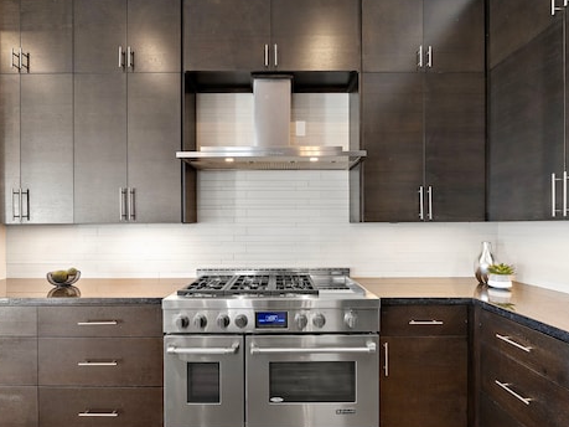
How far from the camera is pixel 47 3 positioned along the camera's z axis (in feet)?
9.78

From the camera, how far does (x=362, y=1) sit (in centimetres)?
300

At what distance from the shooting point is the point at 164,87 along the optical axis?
2.99 m

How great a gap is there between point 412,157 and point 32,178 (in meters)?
2.46

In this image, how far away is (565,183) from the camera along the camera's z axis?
6.99 ft

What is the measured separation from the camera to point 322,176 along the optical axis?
3.36 m

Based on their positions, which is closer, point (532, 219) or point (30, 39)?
point (532, 219)

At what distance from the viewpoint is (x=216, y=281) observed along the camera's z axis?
3.01 metres

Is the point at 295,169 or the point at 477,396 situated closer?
the point at 477,396

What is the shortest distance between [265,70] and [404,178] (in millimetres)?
1132

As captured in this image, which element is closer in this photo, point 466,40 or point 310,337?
point 310,337

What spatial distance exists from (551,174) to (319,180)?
152 cm

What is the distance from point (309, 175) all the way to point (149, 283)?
1352mm

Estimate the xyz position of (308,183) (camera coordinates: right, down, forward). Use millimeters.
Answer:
(171, -219, 3361)

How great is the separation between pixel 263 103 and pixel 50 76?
4.52 ft

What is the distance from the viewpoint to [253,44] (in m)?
2.98

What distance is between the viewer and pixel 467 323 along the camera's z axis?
8.60 ft

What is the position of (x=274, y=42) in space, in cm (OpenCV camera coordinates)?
(-6, -109, 299)

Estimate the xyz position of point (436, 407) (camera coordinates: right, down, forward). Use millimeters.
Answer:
(872, 1110, 2611)

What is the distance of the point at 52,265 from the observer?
333cm

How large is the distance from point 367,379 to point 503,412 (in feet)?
2.23
